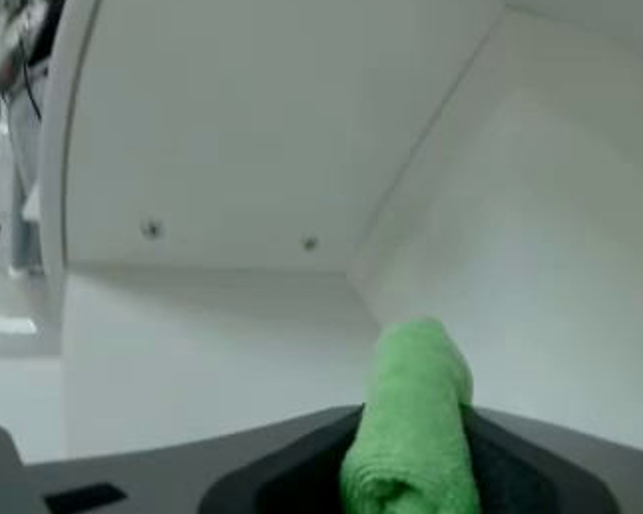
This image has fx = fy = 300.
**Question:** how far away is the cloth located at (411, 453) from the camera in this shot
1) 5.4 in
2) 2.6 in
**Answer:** 2

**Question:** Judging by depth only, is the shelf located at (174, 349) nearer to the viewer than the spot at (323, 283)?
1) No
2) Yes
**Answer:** 2

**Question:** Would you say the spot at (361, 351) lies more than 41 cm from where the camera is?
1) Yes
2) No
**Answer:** 2

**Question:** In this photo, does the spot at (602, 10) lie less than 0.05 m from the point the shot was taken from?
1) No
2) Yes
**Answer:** 1

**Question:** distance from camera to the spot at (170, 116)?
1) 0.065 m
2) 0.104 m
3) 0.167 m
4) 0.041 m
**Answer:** 3

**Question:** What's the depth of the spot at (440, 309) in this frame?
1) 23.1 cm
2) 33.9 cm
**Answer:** 1

